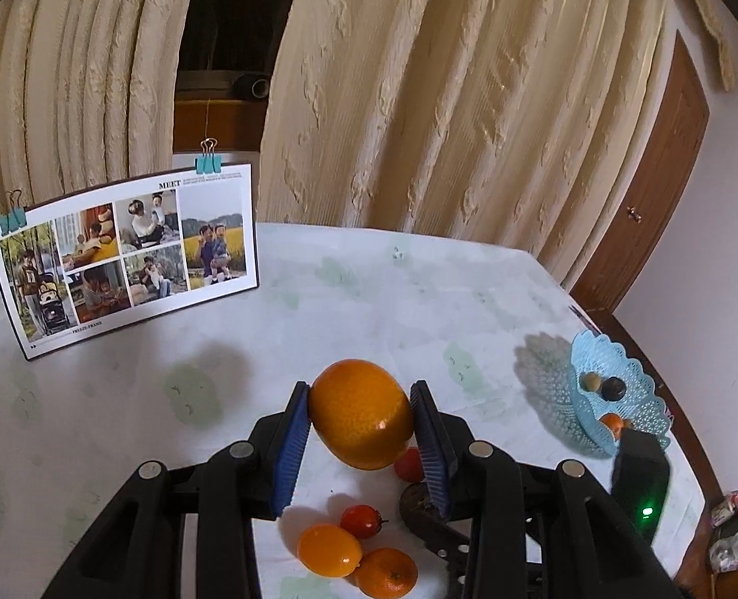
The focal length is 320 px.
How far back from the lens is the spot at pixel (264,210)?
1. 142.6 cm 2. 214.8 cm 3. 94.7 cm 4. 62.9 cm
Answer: 4. 62.9 cm
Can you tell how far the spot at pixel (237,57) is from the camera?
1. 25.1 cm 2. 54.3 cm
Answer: 2. 54.3 cm
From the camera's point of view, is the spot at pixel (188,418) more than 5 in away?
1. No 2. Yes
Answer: 2. Yes
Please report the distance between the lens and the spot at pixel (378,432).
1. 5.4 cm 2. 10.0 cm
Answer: 2. 10.0 cm
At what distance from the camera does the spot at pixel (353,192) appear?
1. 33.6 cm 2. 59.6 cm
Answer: 2. 59.6 cm
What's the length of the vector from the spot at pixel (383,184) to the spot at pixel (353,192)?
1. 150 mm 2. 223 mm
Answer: 1. 150 mm
